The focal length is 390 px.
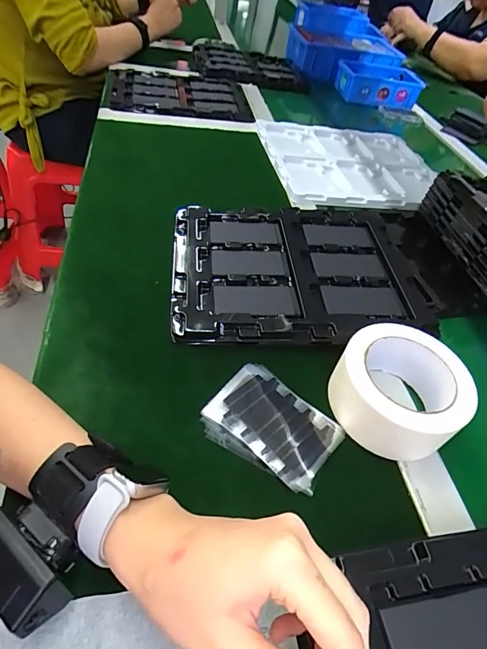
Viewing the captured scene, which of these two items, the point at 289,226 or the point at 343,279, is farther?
the point at 289,226

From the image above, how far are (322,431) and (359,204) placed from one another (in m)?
0.446

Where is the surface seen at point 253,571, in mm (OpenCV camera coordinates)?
(5, 108, 173)

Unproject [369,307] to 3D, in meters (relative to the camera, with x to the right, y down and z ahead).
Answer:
(0.140, -0.019, 0.439)

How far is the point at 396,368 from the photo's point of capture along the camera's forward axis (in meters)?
0.399

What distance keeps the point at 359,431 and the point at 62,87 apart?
113.0cm

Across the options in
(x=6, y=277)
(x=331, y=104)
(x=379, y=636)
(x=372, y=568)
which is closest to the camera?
(x=379, y=636)

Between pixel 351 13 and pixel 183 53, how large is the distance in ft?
2.340

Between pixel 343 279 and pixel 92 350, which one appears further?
pixel 343 279

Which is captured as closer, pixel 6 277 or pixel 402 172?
pixel 402 172

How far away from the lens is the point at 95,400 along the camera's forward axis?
33.9 cm

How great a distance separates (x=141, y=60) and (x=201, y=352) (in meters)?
0.915

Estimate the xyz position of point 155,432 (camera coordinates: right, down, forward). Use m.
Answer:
(-0.074, 0.090, 0.328)

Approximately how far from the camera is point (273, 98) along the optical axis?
106.2 cm

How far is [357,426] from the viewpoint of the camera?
0.351m

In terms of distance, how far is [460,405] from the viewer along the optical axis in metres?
0.325

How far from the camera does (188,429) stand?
336 millimetres

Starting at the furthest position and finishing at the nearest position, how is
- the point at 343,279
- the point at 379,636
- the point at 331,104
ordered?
the point at 331,104
the point at 343,279
the point at 379,636

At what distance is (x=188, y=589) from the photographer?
180 millimetres

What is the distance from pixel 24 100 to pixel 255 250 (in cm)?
90.5

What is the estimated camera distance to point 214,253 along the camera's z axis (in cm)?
49.3

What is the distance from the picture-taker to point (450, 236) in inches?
23.83

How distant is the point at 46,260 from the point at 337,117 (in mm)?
1067
